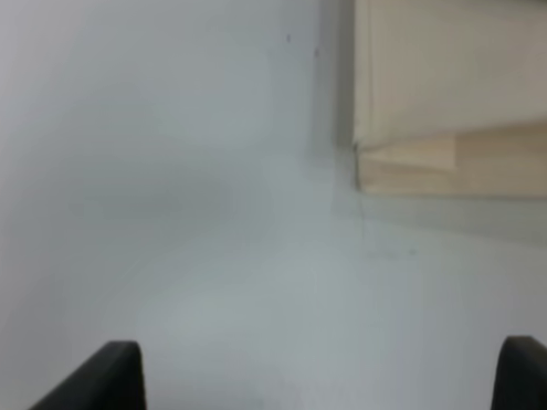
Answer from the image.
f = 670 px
estimated depth of the spot at 501,201 = 40.7 centimetres
the spot at 136,225 distance from viewpoint = 40.0 centimetres
the spot at 126,269 camera depth = 38.6 centimetres
depth to the spot at 16,389 = 35.1 centimetres
the spot at 79,12 camera range = 48.5 centimetres
camera range to the spot at 216,400 = 34.8 centimetres
